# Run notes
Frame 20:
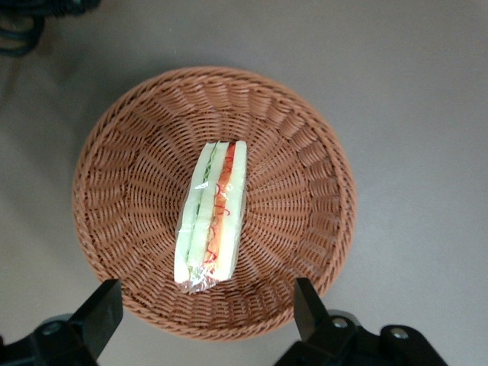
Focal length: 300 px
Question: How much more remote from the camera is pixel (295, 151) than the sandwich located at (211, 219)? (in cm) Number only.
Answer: 5.8

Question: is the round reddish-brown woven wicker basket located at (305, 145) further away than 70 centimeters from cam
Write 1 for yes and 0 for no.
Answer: 0

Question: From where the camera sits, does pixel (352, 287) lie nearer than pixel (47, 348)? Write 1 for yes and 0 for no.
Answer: 0

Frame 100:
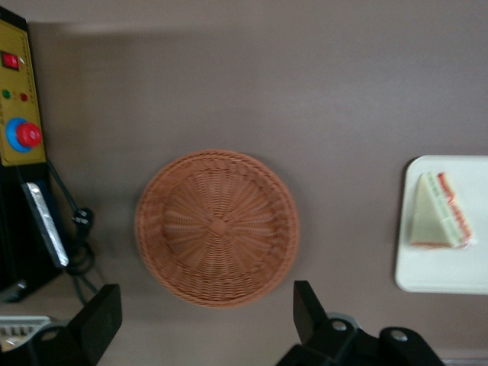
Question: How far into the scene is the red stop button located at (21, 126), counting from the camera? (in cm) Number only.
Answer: 49.5

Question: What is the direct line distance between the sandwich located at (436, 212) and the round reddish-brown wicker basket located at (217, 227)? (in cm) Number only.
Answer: 41.5

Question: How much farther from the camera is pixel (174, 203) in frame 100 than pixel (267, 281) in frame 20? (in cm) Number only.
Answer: 21.0

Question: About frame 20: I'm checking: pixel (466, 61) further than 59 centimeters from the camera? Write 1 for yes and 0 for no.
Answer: 0

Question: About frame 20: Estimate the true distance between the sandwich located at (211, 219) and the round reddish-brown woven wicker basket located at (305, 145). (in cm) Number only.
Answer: 13.0

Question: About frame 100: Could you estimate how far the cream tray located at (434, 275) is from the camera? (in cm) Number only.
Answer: 57.2

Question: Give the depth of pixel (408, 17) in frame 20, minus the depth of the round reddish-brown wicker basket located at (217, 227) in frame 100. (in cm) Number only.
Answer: -25.0

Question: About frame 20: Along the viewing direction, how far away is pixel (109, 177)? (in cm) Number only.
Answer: 32.5

